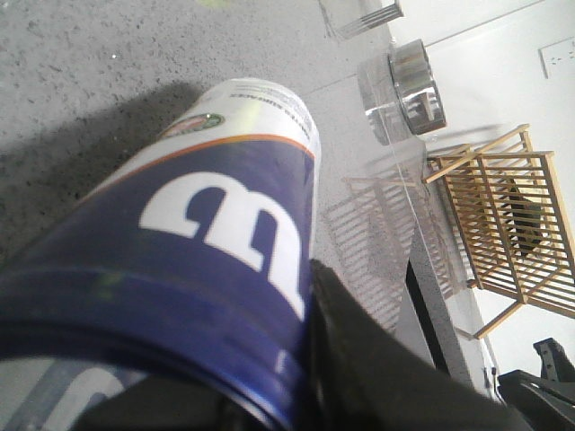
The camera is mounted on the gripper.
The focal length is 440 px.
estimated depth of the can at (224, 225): 0.097 m.
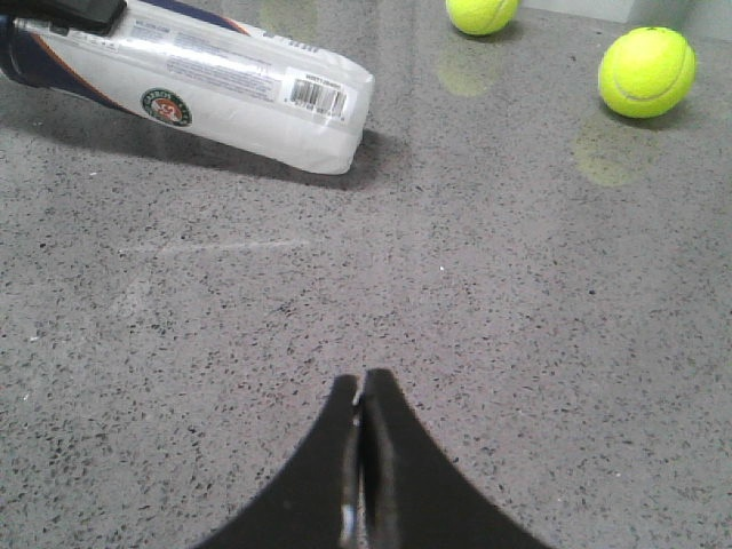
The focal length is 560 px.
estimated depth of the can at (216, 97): 0.335 m.
